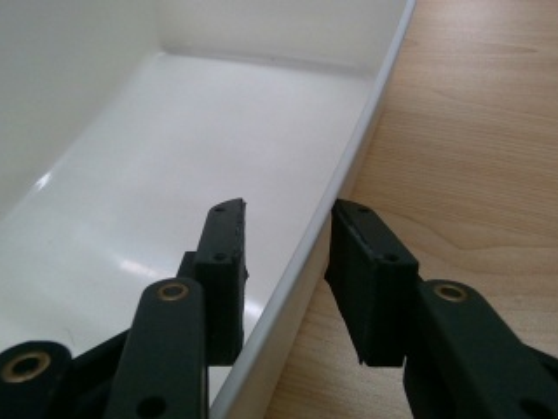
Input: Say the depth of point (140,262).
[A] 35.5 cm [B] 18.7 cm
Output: B
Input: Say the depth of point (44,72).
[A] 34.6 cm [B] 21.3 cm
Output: B
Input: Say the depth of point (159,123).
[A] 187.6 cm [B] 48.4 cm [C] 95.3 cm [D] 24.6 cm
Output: D
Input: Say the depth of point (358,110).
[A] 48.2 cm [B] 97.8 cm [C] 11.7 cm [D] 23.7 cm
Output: D
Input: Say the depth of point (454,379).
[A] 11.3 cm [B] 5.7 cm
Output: B
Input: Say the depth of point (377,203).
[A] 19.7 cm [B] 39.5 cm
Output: A
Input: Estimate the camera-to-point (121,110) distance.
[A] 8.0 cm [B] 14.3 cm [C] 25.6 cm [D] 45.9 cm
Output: C
